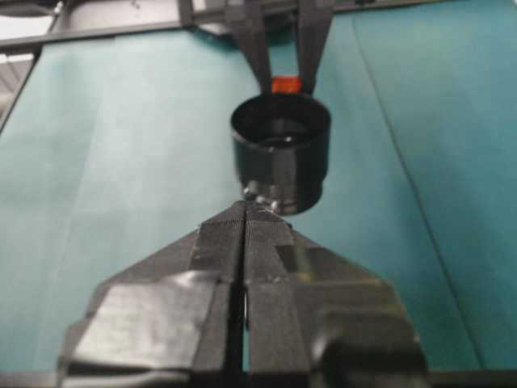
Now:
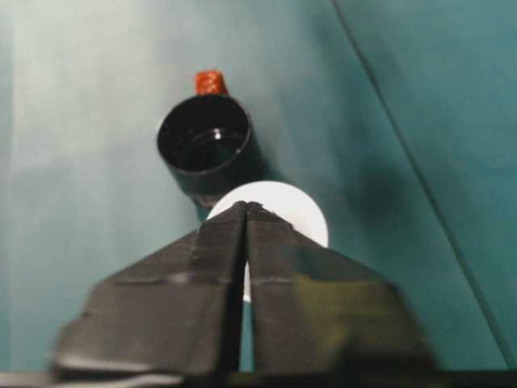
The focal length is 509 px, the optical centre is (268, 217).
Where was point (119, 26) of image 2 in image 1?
[195, 112]
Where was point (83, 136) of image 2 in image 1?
[145, 196]
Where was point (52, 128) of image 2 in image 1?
[118, 183]
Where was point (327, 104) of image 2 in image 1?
[373, 211]
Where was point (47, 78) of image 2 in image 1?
[122, 142]
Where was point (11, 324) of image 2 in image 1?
[38, 349]
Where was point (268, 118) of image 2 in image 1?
[318, 213]
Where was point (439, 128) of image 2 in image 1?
[475, 249]
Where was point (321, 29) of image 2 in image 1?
[375, 148]
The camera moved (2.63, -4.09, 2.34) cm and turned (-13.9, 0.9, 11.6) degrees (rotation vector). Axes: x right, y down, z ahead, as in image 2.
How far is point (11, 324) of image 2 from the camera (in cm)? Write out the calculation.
In image 1: (38, 349)
Lens distortion: small
Corrected for the turn = (38, 349) rotated by (13.9, -0.9, -11.6) degrees = (56, 266)
Disparity in y = 266 - 324 = -58 px
Pixels from centre = 266 - 217 = 49 px
Depth = (focal length * move down - pixels from centre * move ahead) / disparity = (509 * (-4.09) - 49 * 2.34) / (-58) = (-2081.81 - 114.66) / (-58) = -2196.47 / (-58) = 37.9 cm
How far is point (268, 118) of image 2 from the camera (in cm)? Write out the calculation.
In image 1: (318, 213)
Lens distortion: small
Corrected for the turn = (318, 213) rotated by (13.9, -0.9, -11.6) degrees = (297, 78)
Disparity in y = 78 - 118 = -40 px
Pixels from centre = 78 - 217 = -139 px
Depth = (focal length * move down - pixels from centre * move ahead) / disparity = (509 * (-4.09) - (-139) * 2.34) / (-40) = (-2081.81 - (-325.26)) / (-40) = -1756.55 / (-40) = 43.9 cm
